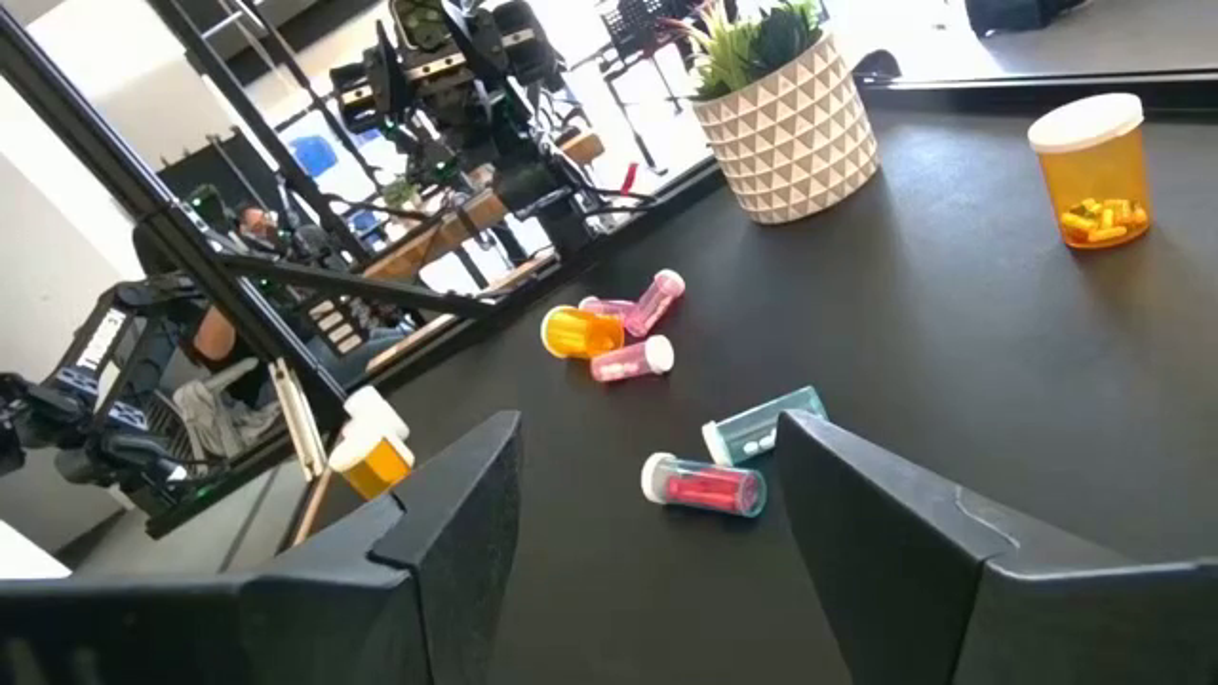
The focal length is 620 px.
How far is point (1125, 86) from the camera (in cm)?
41.3
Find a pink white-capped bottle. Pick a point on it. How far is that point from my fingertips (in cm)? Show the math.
Where the fingertips would meet: at (666, 448), depth ≈ 10.9 cm
Pink white-capped bottle: at (667, 288), depth ≈ 54.1 cm
Ahead = object depth − fingertip depth = 54.1 − 10.9 = 43.2 cm
Right of the fingertips ≈ 4.2 cm
Down from the fingertips ≈ -6.6 cm
Straight-line distance = √(ahead² + right² + down²) = √(43.2² + 4.2² + (-6.6)²) = 43.9 cm
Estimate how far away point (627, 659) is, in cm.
27.3
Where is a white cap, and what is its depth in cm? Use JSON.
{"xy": [1100, 117], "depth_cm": 30.3}
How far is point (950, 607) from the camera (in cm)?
6.2
